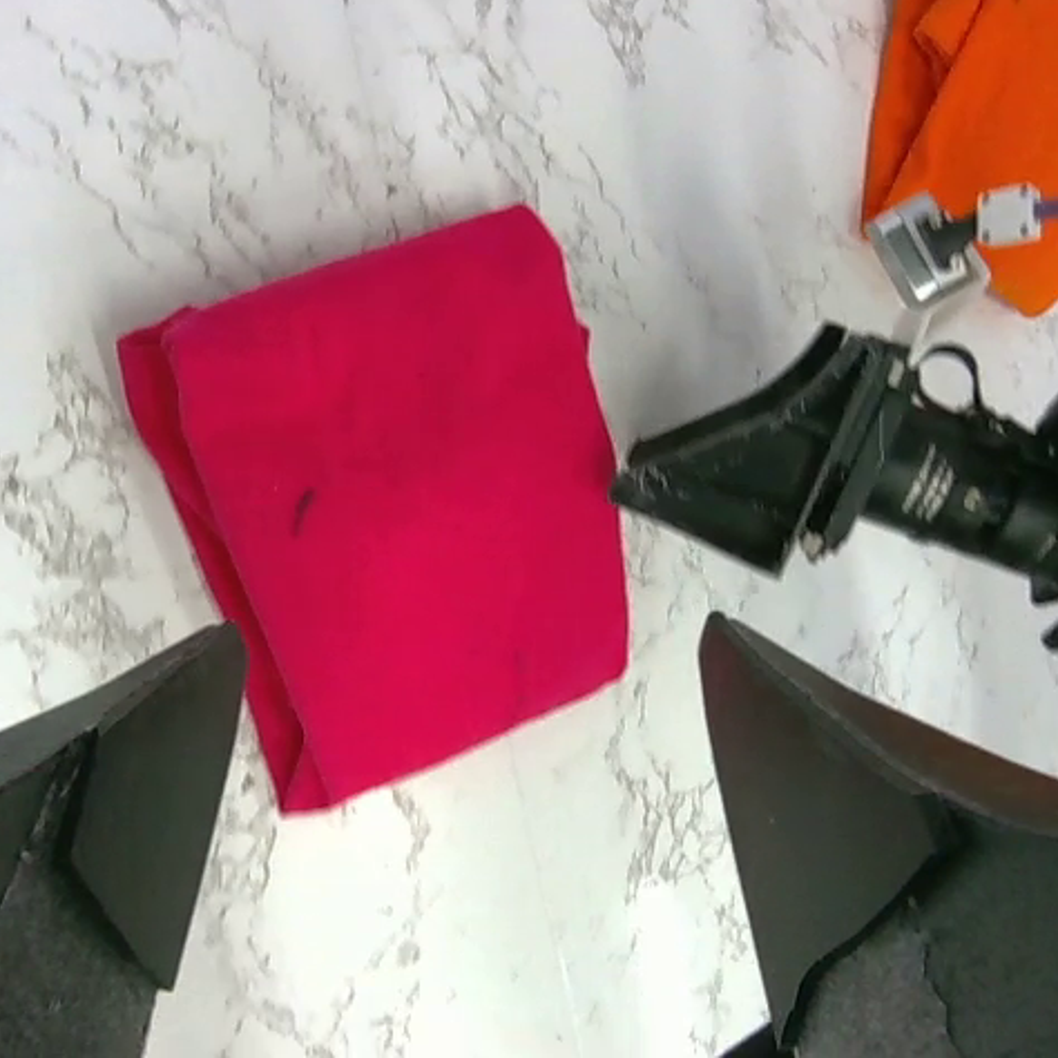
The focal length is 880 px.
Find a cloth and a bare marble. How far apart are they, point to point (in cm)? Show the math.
Cloth: pixel (371, 431), depth ≈ 35.6 cm
Bare marble: pixel (5, 175), depth ≈ 32.6 cm
Gap in the image plane ≈ 16.5 cm
Depth gap = 35.6 − 32.6 = 3.0 cm
Total distance = √(gap in the image plane² + depth gap²) = √(16.5² + 3.0²) = 16.8 cm
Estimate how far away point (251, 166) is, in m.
0.367
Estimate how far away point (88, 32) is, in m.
0.335
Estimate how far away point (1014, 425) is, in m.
0.366
